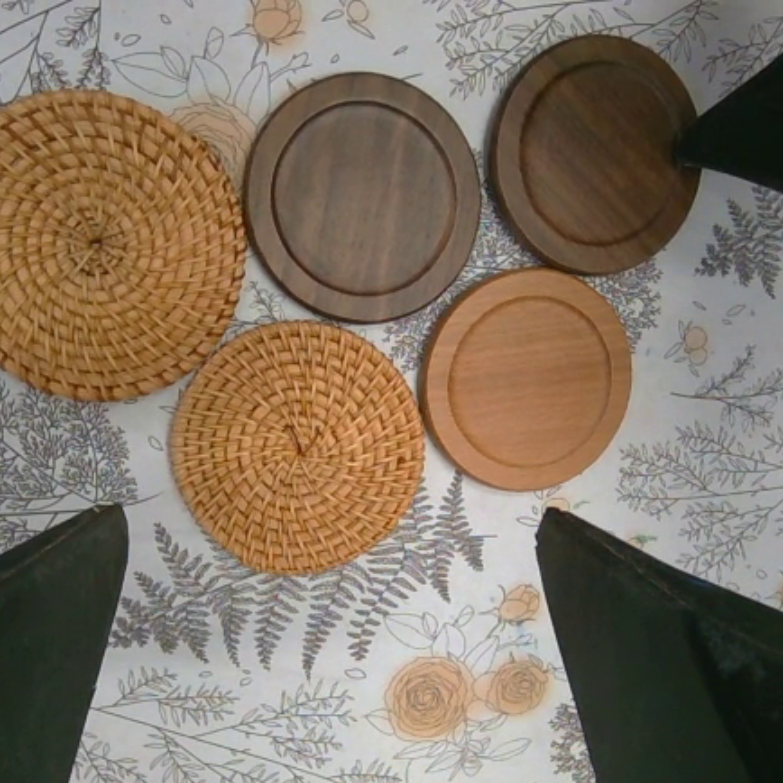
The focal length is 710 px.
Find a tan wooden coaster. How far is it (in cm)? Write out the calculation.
Pixel: (527, 359)
Edge pixels: (492, 485), (562, 274)
Size in pixels = sqrt((562 - 492)^2 + (485 - 274)^2) = 222 px
Actual size ≈ 8.8 cm
Depth = focal length * actual size / size in pixels = 710 * 8.8 / 222 = 28.1 cm
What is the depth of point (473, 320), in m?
0.28
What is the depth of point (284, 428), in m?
0.27
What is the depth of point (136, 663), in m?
0.28
